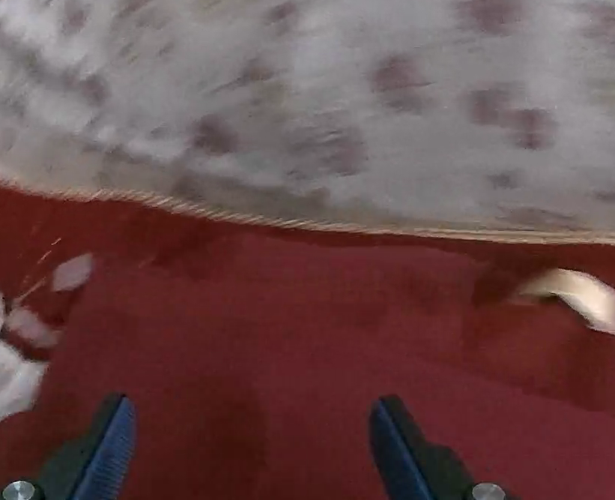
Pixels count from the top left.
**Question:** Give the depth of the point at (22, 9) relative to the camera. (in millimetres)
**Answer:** 281 mm

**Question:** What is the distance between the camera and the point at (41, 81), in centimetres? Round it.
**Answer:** 29 cm

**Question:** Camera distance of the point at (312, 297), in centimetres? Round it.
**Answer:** 21 cm

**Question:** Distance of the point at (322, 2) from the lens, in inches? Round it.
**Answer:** 8 in

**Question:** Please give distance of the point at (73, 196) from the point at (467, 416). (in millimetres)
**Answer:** 324 mm

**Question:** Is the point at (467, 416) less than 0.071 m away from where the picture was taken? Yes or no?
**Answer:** No

